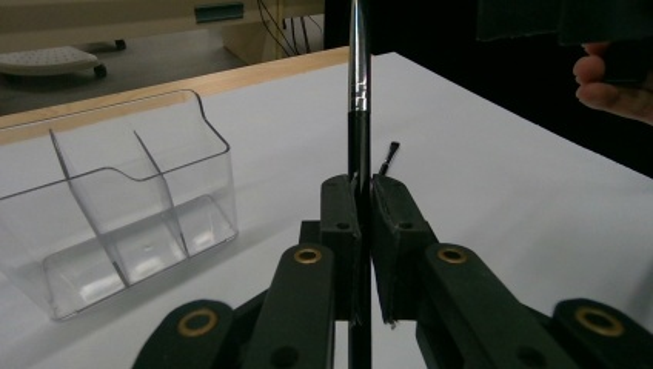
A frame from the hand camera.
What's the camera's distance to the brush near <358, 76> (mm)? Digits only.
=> 94
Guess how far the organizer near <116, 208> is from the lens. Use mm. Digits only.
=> 182
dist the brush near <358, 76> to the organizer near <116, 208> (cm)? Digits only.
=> 15.8
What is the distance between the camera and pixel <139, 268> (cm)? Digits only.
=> 22.0
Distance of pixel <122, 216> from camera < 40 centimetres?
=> yes
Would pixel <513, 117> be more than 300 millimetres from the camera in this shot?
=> yes
